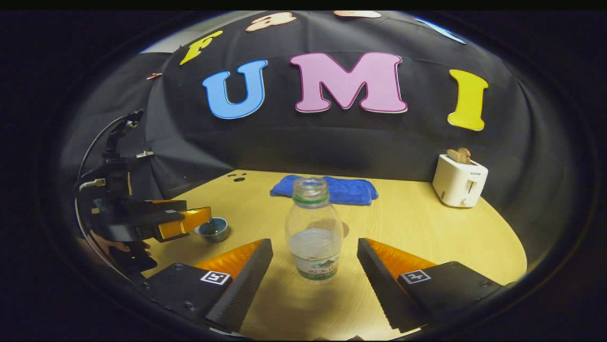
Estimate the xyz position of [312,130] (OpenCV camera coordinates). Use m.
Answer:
(0.033, -0.168, 0.616)

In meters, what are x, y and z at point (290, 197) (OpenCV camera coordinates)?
(-0.045, 0.099, 0.570)

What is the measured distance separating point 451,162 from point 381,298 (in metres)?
0.519

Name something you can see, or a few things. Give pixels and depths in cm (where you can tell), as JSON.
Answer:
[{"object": "water bottle", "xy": [314, 236]}, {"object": "blue towel", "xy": [352, 190], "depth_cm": 53.9}, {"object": "coaster", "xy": [344, 229]}]

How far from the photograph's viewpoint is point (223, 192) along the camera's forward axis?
63.9 cm

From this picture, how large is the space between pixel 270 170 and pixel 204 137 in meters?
0.422

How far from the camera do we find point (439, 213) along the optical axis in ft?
1.212

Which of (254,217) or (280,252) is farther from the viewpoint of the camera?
(254,217)

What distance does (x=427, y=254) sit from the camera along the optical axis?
0.793 feet

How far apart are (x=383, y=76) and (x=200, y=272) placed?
2.072ft

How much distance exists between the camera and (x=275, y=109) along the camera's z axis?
23.98 inches

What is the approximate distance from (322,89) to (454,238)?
0.632m

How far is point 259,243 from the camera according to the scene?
0.135m

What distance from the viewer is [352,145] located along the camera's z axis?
0.601m

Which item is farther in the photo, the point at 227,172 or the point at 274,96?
the point at 227,172

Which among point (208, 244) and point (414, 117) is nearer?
point (208, 244)

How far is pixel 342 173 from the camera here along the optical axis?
2.241 feet

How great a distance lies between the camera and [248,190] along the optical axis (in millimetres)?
636
